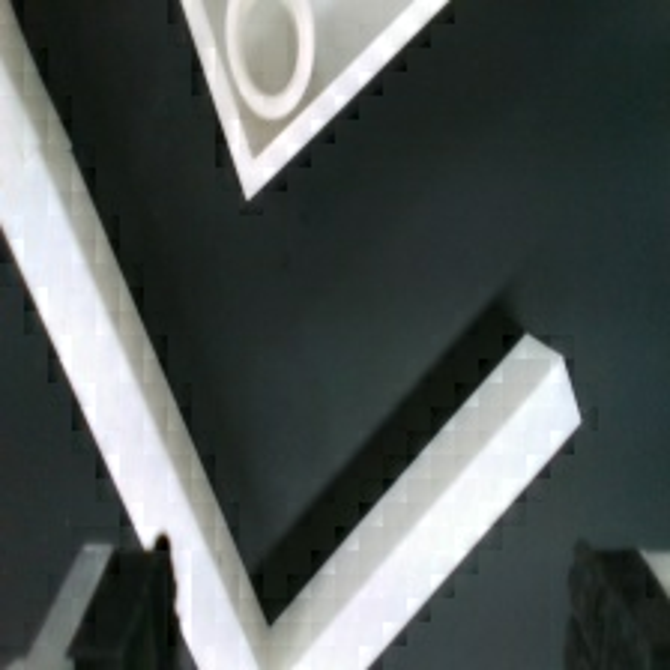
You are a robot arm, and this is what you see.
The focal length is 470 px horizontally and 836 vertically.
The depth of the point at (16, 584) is 21.4 centimetres.
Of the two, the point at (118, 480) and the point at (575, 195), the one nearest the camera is the point at (118, 480).
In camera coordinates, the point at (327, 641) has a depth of 20.8 centimetres.
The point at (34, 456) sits 21.0 centimetres from the camera.
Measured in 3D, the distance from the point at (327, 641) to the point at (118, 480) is 9.5 centimetres.
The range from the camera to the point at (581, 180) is 23.3 centimetres.
